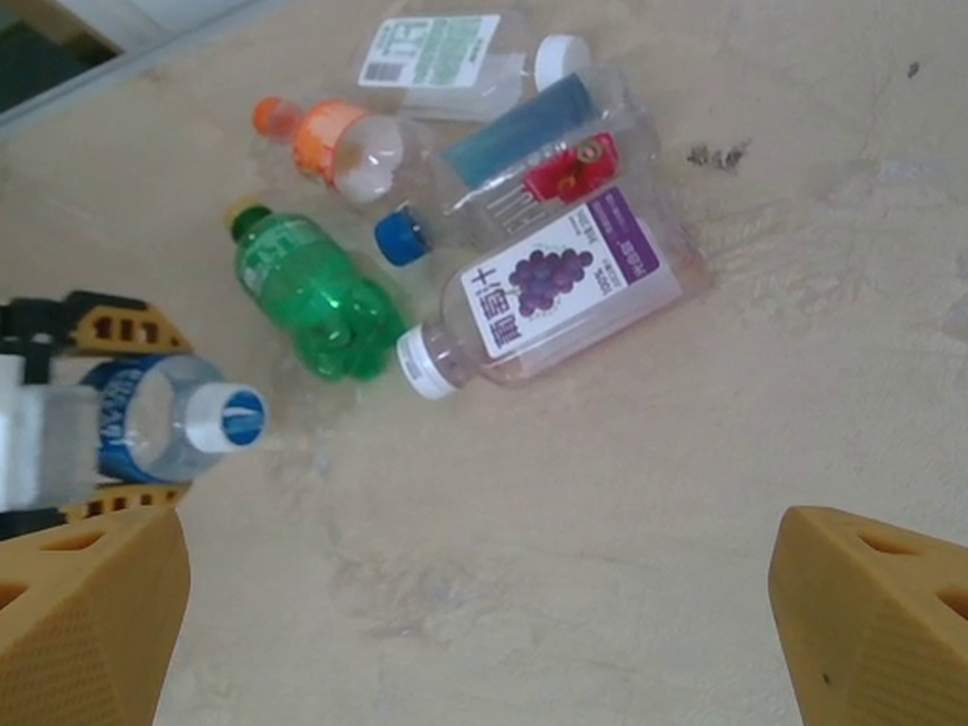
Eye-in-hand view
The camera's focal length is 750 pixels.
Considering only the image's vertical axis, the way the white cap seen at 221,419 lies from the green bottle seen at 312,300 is down.
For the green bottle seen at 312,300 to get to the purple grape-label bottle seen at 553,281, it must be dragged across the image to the right.
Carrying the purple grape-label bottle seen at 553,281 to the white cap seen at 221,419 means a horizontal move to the left in the frame.
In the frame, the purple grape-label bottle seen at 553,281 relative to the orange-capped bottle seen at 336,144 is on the right.
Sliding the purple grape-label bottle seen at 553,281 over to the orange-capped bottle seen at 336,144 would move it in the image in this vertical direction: up.
